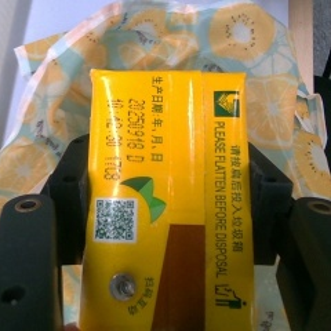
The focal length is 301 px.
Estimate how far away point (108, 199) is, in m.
0.083
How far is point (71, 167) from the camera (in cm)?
8.7
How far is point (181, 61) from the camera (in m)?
0.221
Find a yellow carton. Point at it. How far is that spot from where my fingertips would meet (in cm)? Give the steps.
Where the fingertips would meet: pixel (151, 152), depth ≈ 10.8 cm
Yellow carton: pixel (166, 200), depth ≈ 8.3 cm
Forward = object depth - fingertip depth = 8.3 - 10.8 = -2.5 cm
Right of the fingertips ≈ 0.3 cm
Down from the fingertips ≈ 1.4 cm
Distance = √(forward² + right² + down²) = √((-2.5)² + 0.3² + 1.4²) = 2.9 cm
